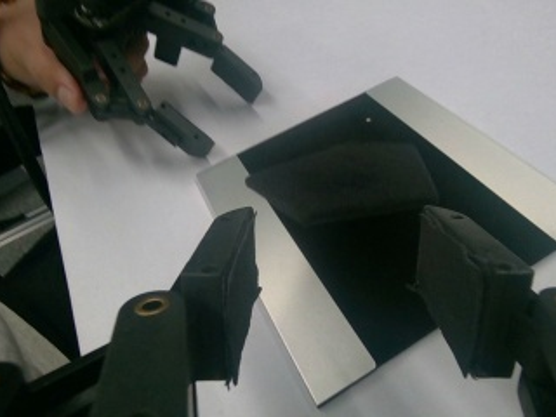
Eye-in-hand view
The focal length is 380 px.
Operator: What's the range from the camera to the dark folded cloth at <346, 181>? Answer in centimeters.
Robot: roughly 22.0 cm
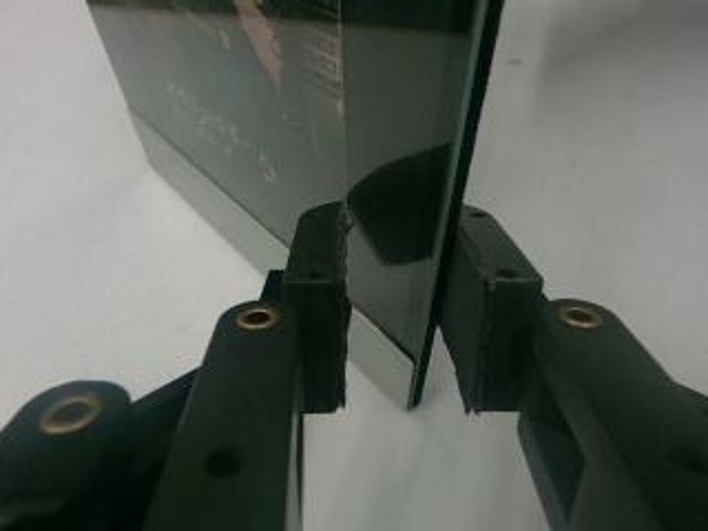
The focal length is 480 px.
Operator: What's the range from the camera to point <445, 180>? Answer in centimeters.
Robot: roughly 8.0 cm
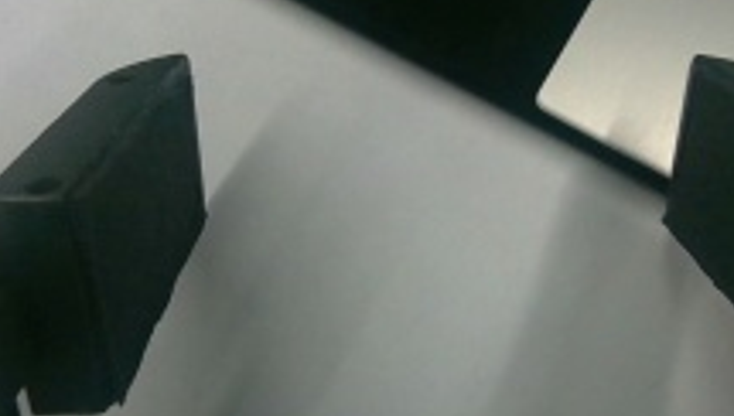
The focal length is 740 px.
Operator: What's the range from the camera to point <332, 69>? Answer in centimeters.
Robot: roughly 11.6 cm
